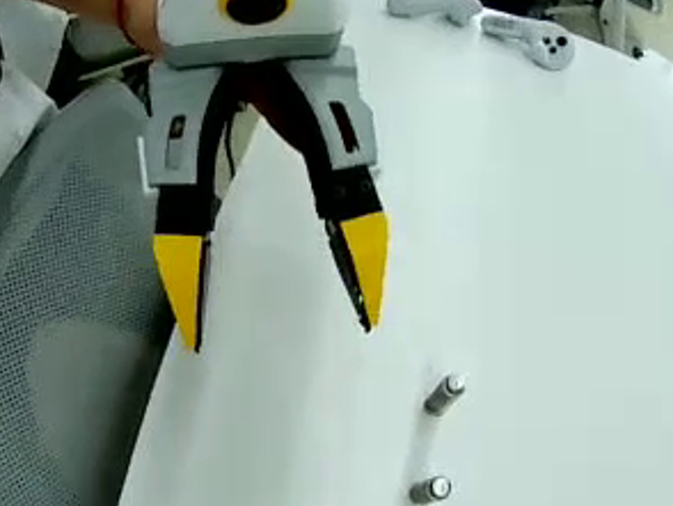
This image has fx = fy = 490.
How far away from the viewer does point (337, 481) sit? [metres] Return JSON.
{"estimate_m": 0.302}

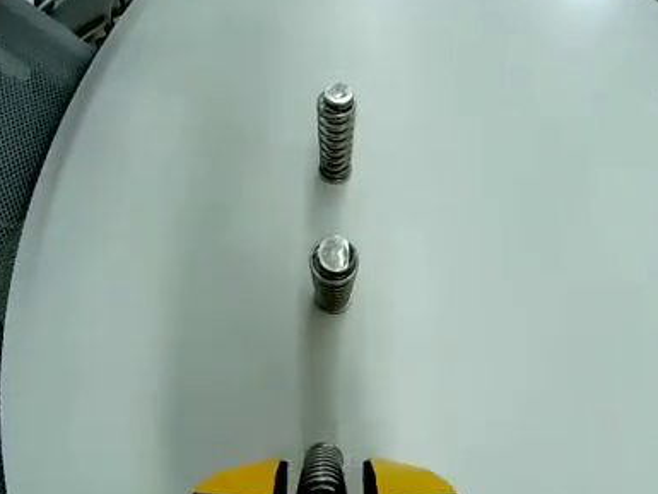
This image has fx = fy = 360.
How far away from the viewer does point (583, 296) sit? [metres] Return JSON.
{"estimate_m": 0.165}

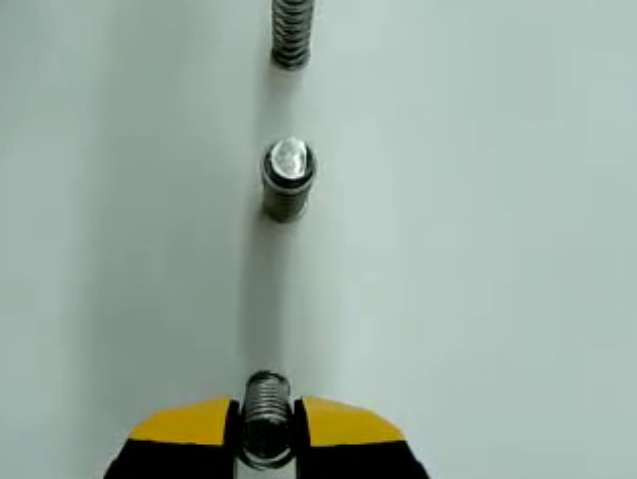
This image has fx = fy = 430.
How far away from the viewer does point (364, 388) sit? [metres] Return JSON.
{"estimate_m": 0.164}

